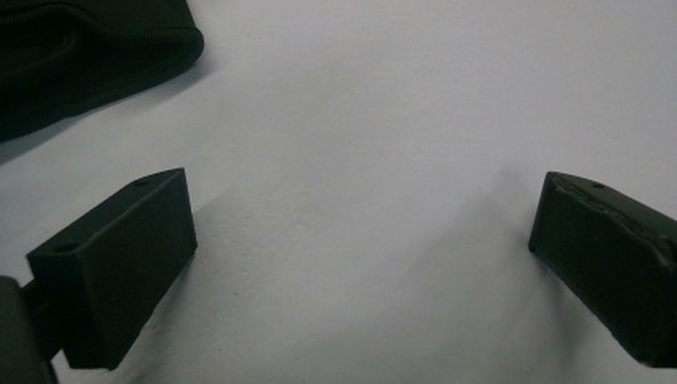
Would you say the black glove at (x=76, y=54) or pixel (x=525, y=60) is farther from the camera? Pixel (x=525, y=60)
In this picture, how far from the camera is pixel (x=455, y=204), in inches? About 4.1 inches
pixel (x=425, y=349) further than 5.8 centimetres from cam Yes
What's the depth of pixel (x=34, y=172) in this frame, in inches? About 4.1 inches
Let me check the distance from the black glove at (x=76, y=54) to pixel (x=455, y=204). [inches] About 4.8 inches
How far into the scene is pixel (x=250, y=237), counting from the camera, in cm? About 9.8 centimetres
